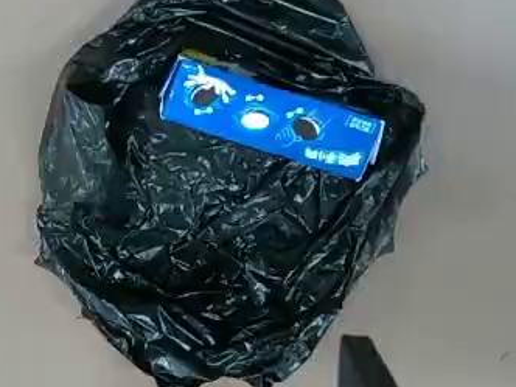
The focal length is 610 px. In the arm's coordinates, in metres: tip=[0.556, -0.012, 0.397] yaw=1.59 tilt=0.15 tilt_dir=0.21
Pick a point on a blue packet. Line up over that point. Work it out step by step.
Blue packet: pixel (205, 97)
Spot straight below the gripper: (181, 99)
Gap right in the image ≈ 0.019 m
Gap up in the image ≈ 0.003 m
Image right, in the arm's axes = (cos(yaw), sin(yaw)) = (cos(1.59), sin(1.59)) = (-0.019, 1.000)
Image up, in the arm's axes = (-sin(yaw), cos(yaw)) = (-1.000, -0.019)
Move = gap right * image right + gap up * image up = 0.019 * (-0.019, 1.000) + 0.003 * (-1.000, -0.019) = (-0.003, 0.019) m
Target = tip + move = (0.556, -0.012) + (-0.003, 0.019) = (0.553, 0.007) m
Distance to move = sqrt((-0.003)^2 + 0.019^2) = 0.019 m
Lined up before the move (within 0.02 m)? 0.019 < 0.02, so yes
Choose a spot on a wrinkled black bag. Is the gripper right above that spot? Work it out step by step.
Wrinkled black bag: pixel (213, 255)
Spot straight below the gripper: (181, 99)
Gap right in the image ≈ 0.028 m
Gap up in the image ≈ -0.164 m
Image right, in the arm's axes = (cos(yaw), sin(yaw)) = (cos(1.59), sin(1.59)) = (-0.019, 1.000)
Image up, in the arm's axes = (-sin(yaw), cos(yaw)) = (-1.000, -0.019)
Move = gap right * image right + gap up * image up = 0.028 * (-0.019, 1.000) + (-0.164) * (-1.000, -0.019) = (0.163, 0.031) m
Target = tip + move = (0.556, -0.012) + (0.163, 0.031) = (0.719, 0.019) m
Distance to move = sqrt(0.163^2 + 0.031^2) = 0.166 m
Lined up (within 0.02 m)? 0.166 >= 0.02, so no
